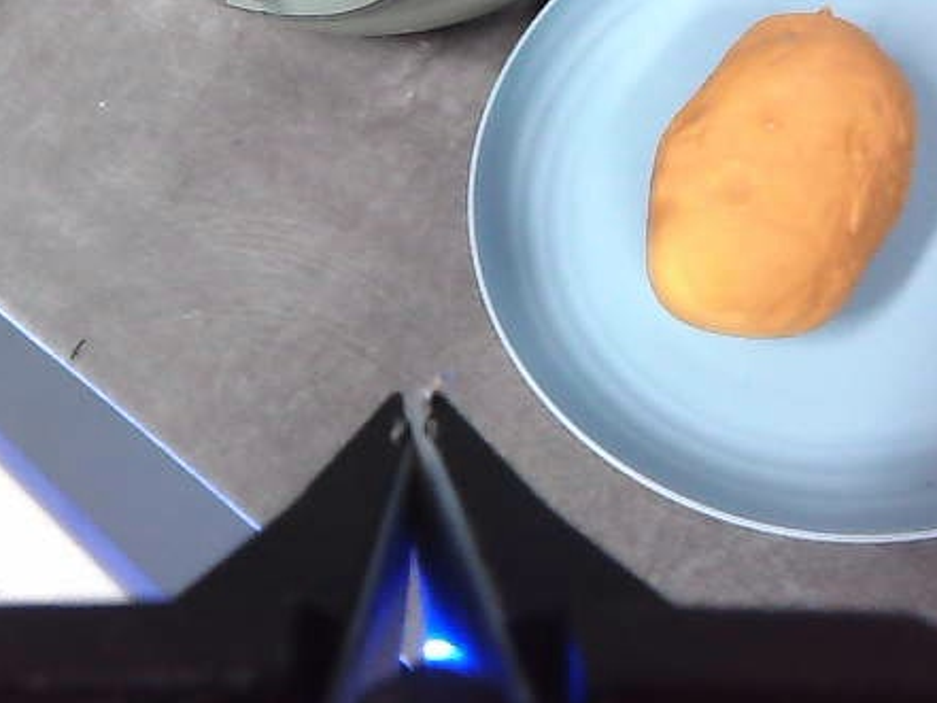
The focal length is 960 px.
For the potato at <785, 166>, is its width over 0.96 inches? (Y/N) Y.
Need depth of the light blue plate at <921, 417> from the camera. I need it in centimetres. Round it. 25 centimetres.
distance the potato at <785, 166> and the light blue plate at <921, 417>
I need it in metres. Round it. 0.08 metres.
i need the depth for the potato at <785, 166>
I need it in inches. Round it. 9 inches.
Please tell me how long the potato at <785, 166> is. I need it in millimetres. 88 millimetres.
